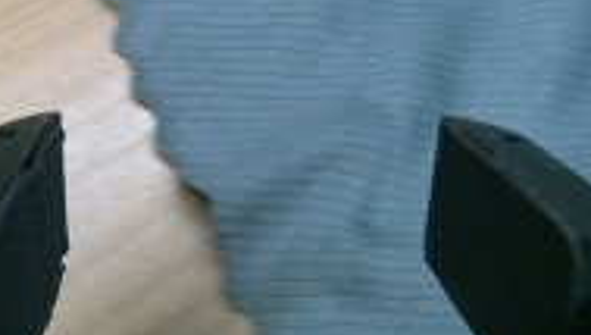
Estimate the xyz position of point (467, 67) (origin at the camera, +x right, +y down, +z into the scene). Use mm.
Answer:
(40, -24, 171)

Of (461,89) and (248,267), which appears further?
(461,89)

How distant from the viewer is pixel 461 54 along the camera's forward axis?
17.2cm

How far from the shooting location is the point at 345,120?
0.159m

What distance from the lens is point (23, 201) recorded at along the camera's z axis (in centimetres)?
7.5

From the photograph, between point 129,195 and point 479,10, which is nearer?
point 129,195

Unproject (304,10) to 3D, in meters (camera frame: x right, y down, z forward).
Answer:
(0.002, -0.038, 0.167)

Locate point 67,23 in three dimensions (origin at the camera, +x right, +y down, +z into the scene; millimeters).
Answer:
(-54, -34, 153)

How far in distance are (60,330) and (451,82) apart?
0.105m

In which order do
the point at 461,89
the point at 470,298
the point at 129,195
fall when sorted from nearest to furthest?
1. the point at 470,298
2. the point at 129,195
3. the point at 461,89

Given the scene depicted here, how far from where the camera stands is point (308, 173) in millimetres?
152

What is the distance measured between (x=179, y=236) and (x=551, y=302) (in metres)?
0.083

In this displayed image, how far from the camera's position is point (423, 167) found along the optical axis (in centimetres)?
15.9

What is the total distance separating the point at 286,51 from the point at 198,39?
0.83 inches

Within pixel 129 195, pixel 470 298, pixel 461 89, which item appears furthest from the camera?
pixel 461 89

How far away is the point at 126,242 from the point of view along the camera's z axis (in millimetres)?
138

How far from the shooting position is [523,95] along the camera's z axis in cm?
17.0

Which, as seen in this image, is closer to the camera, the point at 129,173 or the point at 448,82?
the point at 129,173

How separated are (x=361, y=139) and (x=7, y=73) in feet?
0.268

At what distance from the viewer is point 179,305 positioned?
5.37 inches

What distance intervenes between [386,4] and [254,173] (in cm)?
5.7

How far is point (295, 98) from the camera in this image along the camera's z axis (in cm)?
15.8

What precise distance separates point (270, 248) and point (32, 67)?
0.221 feet
